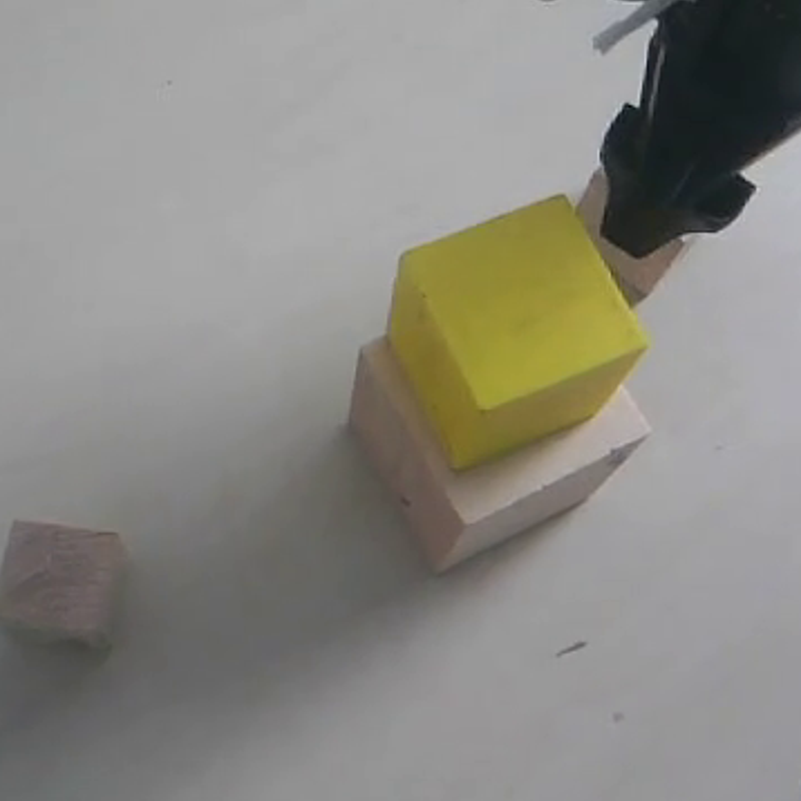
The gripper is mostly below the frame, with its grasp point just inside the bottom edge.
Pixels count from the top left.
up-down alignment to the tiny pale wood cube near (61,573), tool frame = 10 cm down
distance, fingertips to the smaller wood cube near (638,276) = 42 cm
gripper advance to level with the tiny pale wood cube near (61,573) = 27 cm
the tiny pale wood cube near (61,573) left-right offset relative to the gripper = 12 cm to the left
